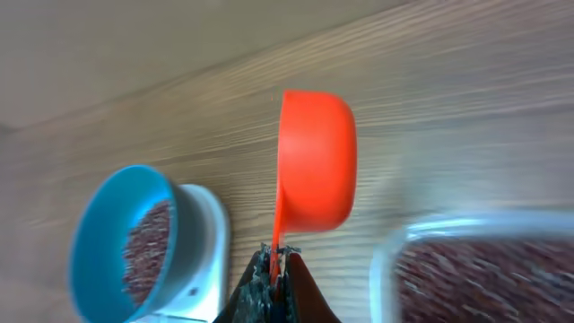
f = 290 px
**Question:** How far off is the scoop located at (314,170) from whoever took this picture, in millimetres?
**Answer:** 101mm

**Question:** Let me know the depth of the point at (241,202). I need it in millimetres.
**Answer:** 374mm

**Question:** Which is nearest the camera out of the point at (256,14) and the point at (103,129)?
**Answer:** The point at (256,14)

**Question:** Please report the distance between the lens and the point at (542,34). I need it in millimetres.
**Answer:** 275mm

**Question:** In terms of distance to the camera, which is greater: the point at (178,301) or the point at (445,128)?
**Answer:** The point at (178,301)

